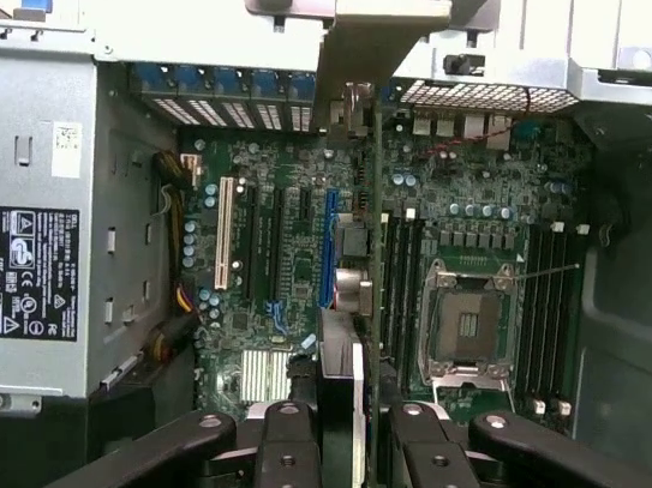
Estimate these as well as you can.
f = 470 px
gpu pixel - [347, 387]
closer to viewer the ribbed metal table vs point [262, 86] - Can't see any ribbed metal table.
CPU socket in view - Yes.
